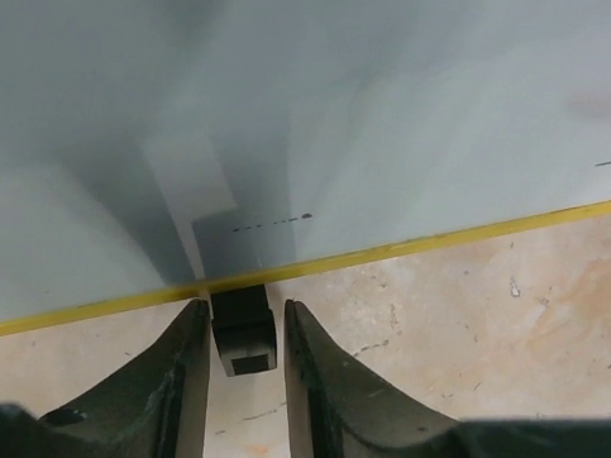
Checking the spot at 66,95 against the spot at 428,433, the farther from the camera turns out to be the spot at 66,95.
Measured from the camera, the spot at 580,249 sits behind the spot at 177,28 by 7.5 cm.
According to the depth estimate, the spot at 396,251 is 16.2 cm from the camera.
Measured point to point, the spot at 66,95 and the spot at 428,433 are 8.9 cm apart.
